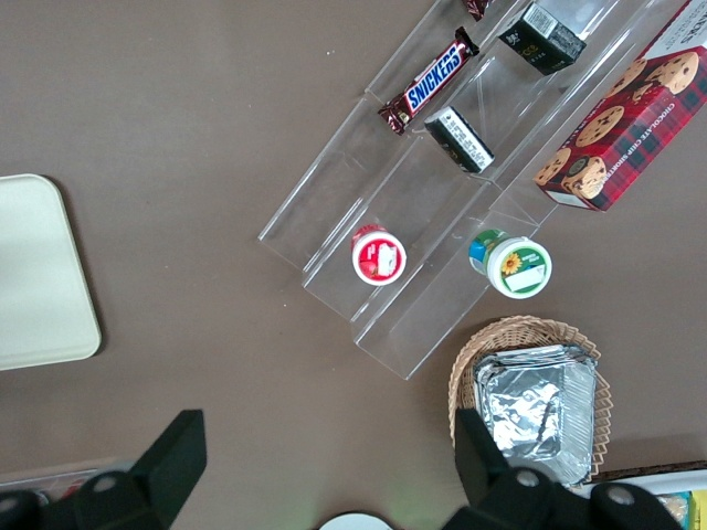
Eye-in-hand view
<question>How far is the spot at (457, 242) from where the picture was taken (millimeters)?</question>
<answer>551 millimeters</answer>
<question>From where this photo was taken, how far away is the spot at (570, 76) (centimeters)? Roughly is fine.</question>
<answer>52 centimeters</answer>
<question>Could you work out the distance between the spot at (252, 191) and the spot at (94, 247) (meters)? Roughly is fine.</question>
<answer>0.22 meters</answer>
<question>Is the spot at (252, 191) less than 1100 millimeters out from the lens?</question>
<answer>yep</answer>
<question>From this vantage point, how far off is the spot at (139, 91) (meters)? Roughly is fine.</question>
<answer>0.55 meters</answer>
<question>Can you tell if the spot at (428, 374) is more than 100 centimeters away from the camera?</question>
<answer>nope</answer>
